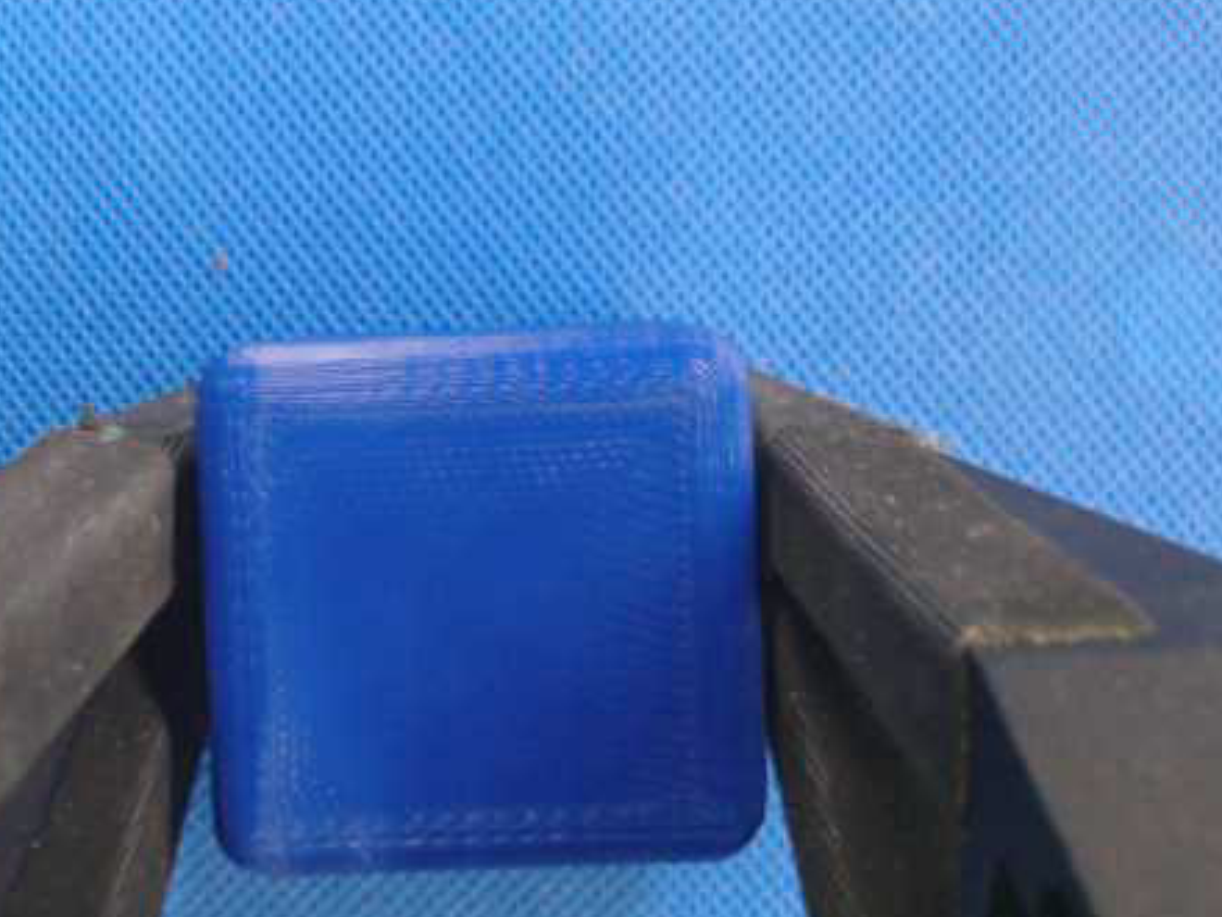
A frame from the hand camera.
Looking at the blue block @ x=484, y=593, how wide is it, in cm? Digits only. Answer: 4
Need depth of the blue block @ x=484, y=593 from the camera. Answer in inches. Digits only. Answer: 5
